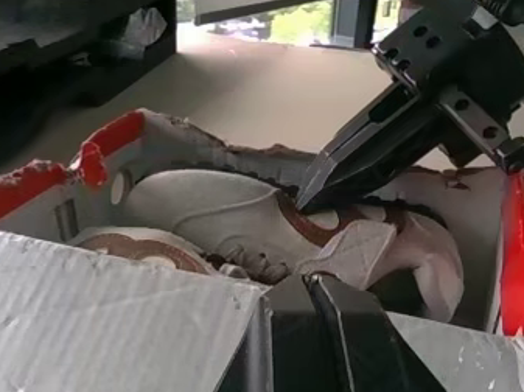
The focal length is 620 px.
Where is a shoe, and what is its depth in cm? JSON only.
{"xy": [237, 218], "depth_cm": 25.1}
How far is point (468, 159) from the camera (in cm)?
24.8
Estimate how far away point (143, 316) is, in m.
0.14
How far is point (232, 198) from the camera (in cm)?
25.3
